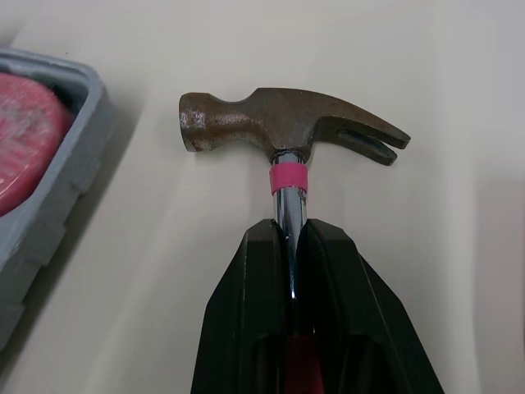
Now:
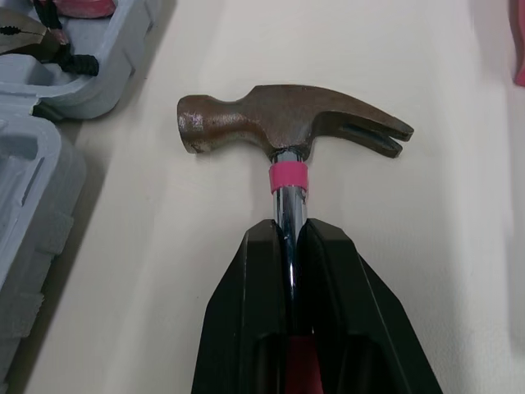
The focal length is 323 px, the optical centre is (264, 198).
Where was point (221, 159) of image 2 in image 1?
moved
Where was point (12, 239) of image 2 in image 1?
out of view
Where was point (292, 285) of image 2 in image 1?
moved
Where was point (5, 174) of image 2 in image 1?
out of view
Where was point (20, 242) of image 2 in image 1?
out of view
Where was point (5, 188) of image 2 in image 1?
out of view
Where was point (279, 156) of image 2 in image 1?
moved
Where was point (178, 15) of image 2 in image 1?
[79, 257]
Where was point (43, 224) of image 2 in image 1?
out of view
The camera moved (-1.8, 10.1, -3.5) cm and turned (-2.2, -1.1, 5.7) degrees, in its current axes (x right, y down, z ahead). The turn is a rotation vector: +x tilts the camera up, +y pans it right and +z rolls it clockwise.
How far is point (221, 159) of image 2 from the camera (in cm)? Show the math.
Same point in image 1: it moved, so can't triangulate
Depth by eye ≈ 11.5 cm
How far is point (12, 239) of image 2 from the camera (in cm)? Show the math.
Same point in image 1: out of view, so can't triangulate
Depth by eye ≈ 8.8 cm
